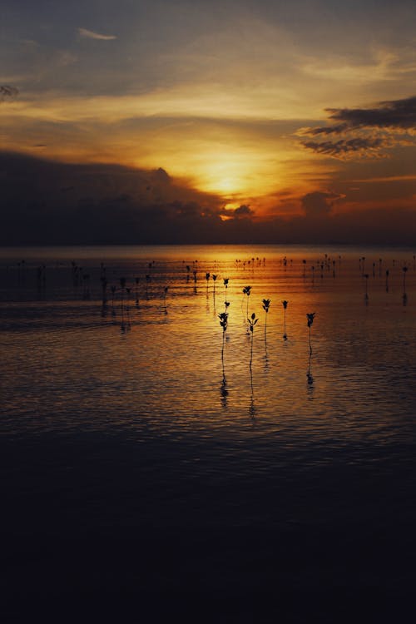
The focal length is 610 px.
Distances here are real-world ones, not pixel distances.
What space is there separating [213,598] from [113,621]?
3.14 m

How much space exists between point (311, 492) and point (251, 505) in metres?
2.94

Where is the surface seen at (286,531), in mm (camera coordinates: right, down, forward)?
(2990, 8337, 23281)

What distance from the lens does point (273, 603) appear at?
746 inches

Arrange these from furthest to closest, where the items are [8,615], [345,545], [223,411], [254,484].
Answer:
[223,411] > [254,484] > [345,545] > [8,615]

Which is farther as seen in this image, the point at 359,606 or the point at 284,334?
the point at 284,334

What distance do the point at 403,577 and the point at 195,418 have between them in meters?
19.9

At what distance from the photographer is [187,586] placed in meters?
19.8

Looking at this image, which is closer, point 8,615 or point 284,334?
point 8,615

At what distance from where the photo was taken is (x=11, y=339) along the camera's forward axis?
69625 mm

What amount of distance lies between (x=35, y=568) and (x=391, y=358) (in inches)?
1710

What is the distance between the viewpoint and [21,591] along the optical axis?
19.6m

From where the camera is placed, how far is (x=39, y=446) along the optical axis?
1313 inches

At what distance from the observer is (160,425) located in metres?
37.2

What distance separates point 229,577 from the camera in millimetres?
20281

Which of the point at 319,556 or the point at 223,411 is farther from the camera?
the point at 223,411

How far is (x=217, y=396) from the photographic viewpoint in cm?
4394

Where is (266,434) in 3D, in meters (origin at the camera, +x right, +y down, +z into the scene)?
(3.32, 6.94, 34.62)

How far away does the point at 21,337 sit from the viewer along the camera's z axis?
7144 cm

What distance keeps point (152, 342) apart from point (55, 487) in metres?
40.7

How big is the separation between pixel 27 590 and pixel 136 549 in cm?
400

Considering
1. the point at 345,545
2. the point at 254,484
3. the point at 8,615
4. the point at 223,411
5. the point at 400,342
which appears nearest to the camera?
the point at 8,615

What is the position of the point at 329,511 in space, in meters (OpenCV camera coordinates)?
(4.96, 8.10, 24.89)
